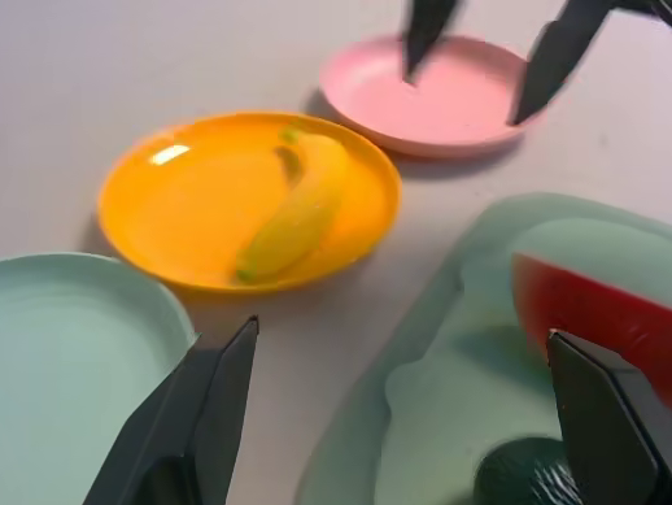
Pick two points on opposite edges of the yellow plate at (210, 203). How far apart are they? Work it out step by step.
Actual span ≈ 19.1 cm
Opposite edges: (99, 203), (398, 203)
Span in pixels = 398 - 99 = 299 px
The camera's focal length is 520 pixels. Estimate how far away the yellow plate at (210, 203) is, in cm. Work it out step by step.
Distance from the camera = focal length * actual span / span in pixels = 520 * 19.1 / 299 = 33.2 cm
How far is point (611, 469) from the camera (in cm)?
9.3
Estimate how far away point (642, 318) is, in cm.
19.5
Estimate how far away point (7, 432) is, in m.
0.25
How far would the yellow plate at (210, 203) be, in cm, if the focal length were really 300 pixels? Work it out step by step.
Distance from the camera = focal length * actual span / span in pixels = 300 * 19.1 / 299 = 19.2 cm
